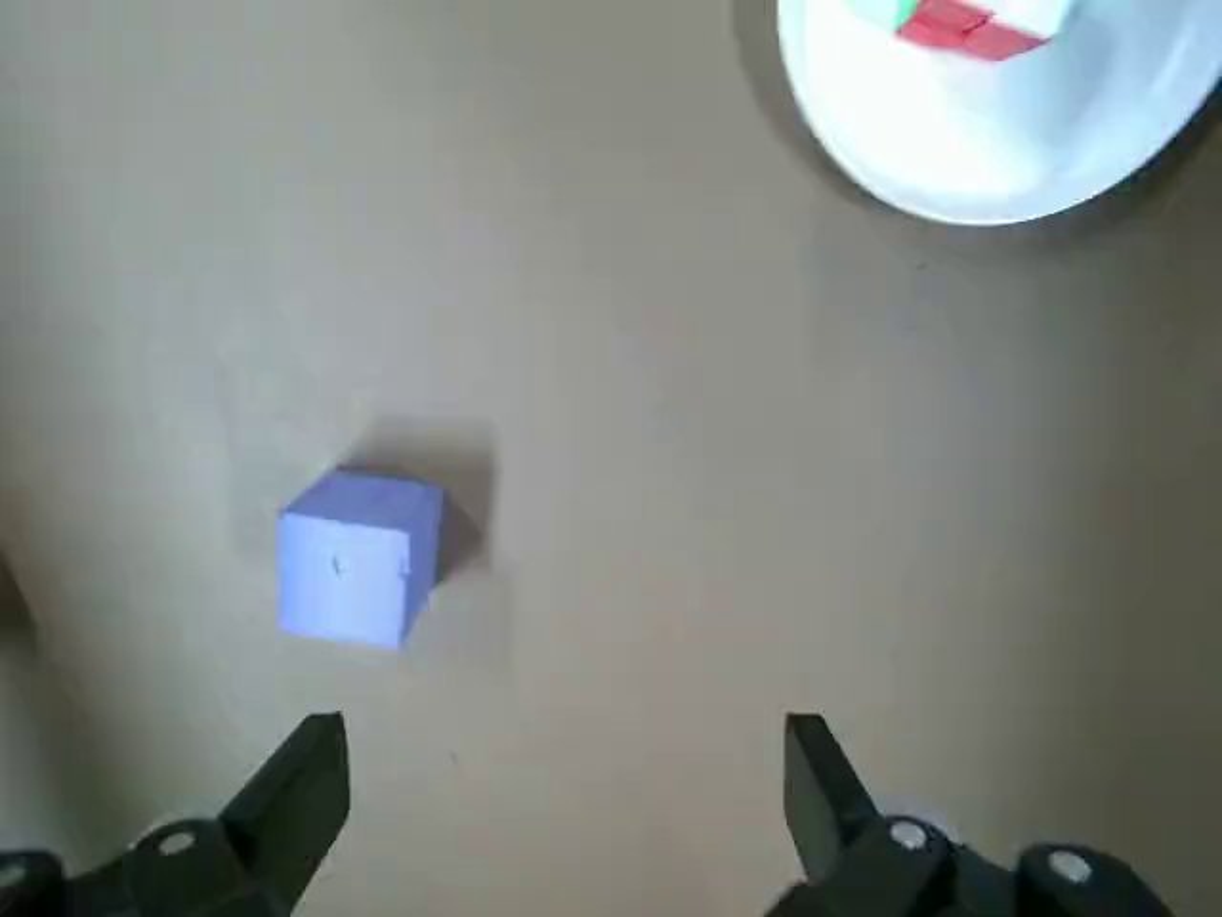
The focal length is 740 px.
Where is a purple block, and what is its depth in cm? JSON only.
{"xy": [358, 539], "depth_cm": 32.3}
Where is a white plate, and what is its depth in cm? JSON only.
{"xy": [951, 138], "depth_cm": 31.3}
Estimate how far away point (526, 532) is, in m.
0.382
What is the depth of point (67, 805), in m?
0.439
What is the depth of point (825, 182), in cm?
32.9
